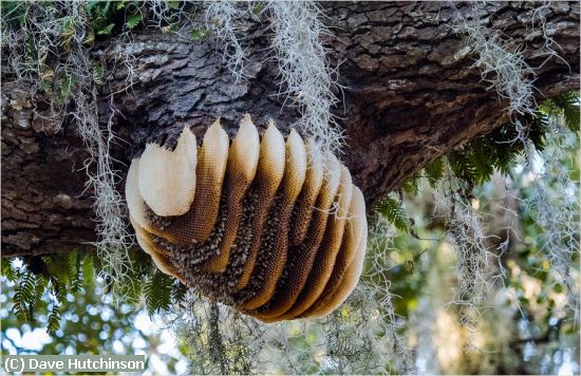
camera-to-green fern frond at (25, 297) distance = 1.9 meters
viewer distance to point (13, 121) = 1.6 meters
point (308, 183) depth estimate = 1.5 meters
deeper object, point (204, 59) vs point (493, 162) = point (493, 162)
